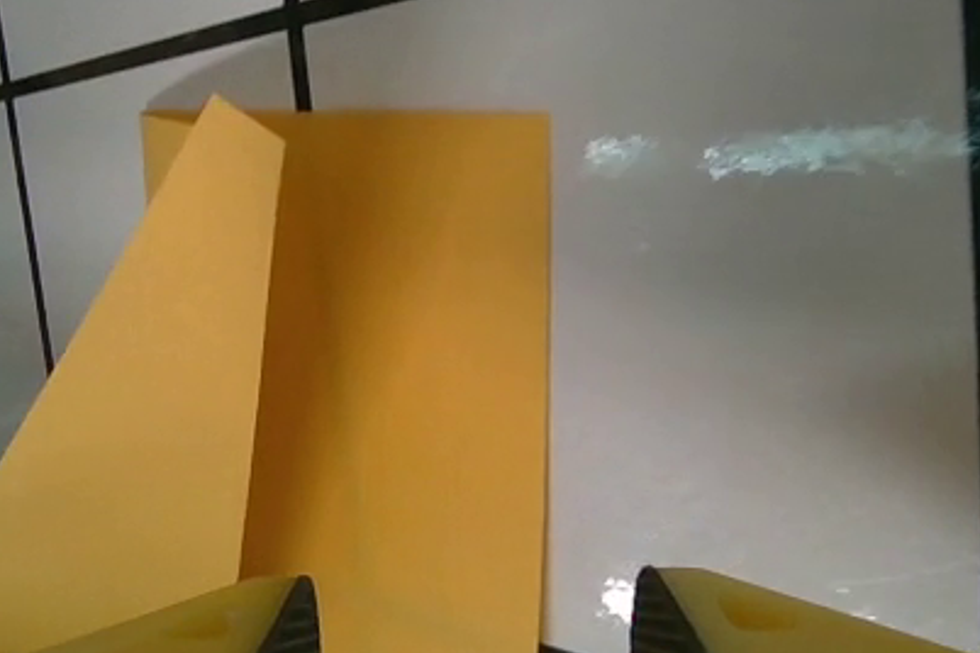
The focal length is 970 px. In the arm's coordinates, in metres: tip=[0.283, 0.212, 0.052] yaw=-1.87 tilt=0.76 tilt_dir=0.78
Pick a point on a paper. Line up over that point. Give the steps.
Paper: at (344, 437)
Spot straight below the gripper: (680, 494)
Gap right in the picture ≈ -0.063 m
Gap up in the picture ≈ -0.004 m
Picture right, in the arm's axes = (cos(yaw), sin(yaw)) = (cos(-1.87), sin(-1.87)) = (-0.295, -0.956)
Picture up, in the arm's axes = (-sin(yaw), cos(yaw)) = (0.956, -0.295)
Move = gap right · picture right + gap up · picture up = -0.063 · (-0.295, -0.956) + (-0.004) · (0.956, -0.295) = (0.015, 0.061) m
Goal = tip + move = (0.283, 0.212) + (0.015, 0.061) = (0.298, 0.273) m
Distance to move = √(0.015² + 0.061²) = 0.063 m
Already lined up (within 0.02 m)? 0.063 ≥ 0.02, so no
